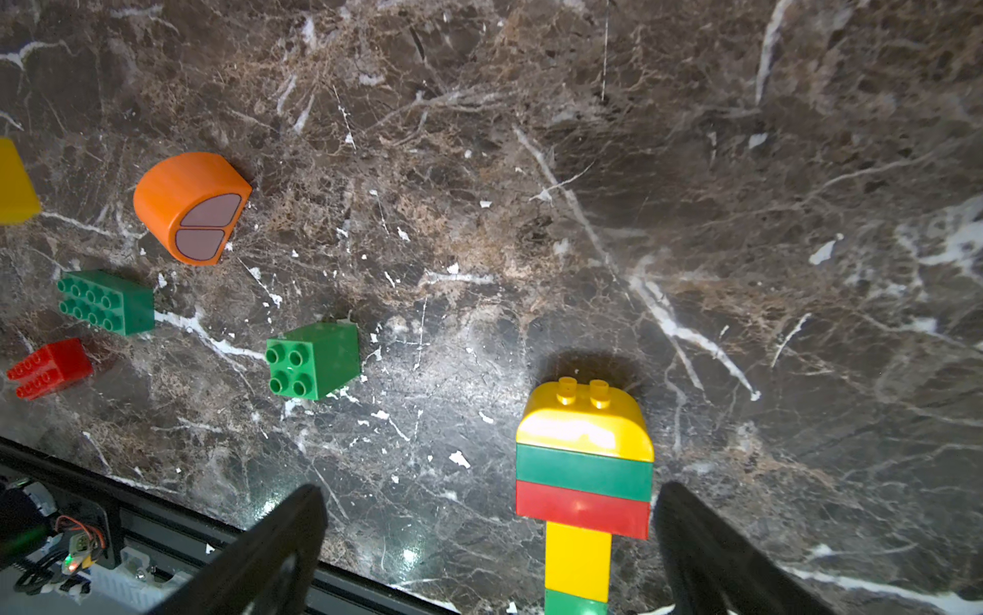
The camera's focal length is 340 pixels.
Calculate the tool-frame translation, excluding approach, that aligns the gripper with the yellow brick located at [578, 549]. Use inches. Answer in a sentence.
The sideways and vertical offset from the gripper's axis to the yellow brick located at [578, 549] is 1.7 inches to the right and 3.6 inches down.
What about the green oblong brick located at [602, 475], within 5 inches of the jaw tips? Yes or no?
Yes.
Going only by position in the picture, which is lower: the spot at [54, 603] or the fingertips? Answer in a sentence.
In the picture, the spot at [54, 603] appears lower than the fingertips.
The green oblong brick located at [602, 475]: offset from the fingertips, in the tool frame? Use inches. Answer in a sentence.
Move the gripper 2.0 inches to the right, 2.0 inches down and 2.0 inches forward.
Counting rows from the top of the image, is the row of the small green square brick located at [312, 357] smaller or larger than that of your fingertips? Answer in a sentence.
The row number is smaller for the small green square brick located at [312, 357].
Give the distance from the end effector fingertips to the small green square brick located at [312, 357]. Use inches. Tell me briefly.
5.4 inches in a straight line.
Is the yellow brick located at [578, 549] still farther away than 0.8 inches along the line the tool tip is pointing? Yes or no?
Yes.
